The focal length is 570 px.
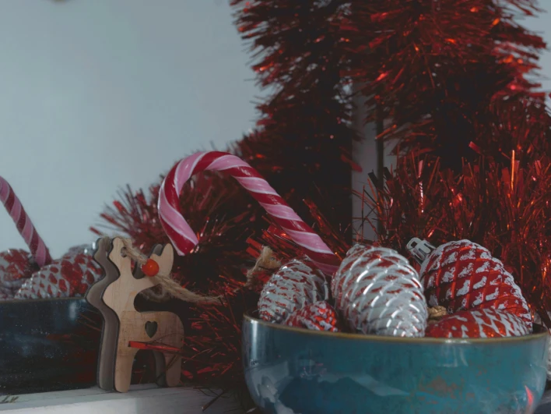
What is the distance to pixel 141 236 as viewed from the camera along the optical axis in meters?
0.65

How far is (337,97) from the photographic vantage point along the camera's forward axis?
2.14ft

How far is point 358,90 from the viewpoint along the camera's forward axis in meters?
0.62

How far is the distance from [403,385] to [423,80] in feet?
1.20

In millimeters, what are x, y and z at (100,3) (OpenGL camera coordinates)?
(-361, 419, -1163)

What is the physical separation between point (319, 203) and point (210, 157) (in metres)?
0.20

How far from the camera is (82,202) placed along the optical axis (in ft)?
3.65

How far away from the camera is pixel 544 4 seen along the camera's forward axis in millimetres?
883

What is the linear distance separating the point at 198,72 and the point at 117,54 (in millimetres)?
171

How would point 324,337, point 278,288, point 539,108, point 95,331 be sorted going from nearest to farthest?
point 324,337, point 278,288, point 95,331, point 539,108

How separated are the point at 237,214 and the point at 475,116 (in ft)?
0.92

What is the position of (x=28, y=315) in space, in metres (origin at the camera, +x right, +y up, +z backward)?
(-0.18, -0.08, -0.41)

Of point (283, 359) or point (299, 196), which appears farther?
point (299, 196)

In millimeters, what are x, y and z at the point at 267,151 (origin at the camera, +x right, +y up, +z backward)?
(-10, 65, -670)

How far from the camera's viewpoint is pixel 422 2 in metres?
0.54

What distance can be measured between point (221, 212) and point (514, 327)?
15.8 inches

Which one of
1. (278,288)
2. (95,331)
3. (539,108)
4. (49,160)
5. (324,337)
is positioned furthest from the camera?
(49,160)

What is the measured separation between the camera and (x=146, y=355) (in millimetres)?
457

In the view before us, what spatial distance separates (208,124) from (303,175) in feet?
1.90

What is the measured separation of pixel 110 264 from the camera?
1.38 feet

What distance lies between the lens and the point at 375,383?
0.90 ft

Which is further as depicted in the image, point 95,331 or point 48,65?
point 48,65
